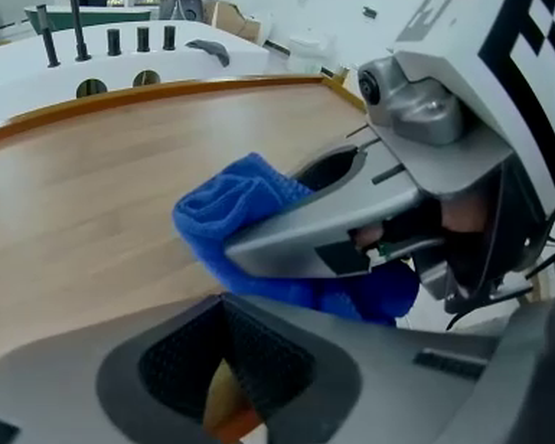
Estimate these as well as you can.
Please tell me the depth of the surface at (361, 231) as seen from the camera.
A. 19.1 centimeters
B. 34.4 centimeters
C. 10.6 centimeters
C.
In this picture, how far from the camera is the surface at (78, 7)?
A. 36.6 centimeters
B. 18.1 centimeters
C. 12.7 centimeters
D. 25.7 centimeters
D.
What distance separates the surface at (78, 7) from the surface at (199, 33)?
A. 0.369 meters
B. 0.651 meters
B.
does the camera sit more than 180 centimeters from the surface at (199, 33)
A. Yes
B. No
B.
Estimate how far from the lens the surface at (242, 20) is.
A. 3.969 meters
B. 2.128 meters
B.
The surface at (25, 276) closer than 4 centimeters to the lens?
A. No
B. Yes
A.
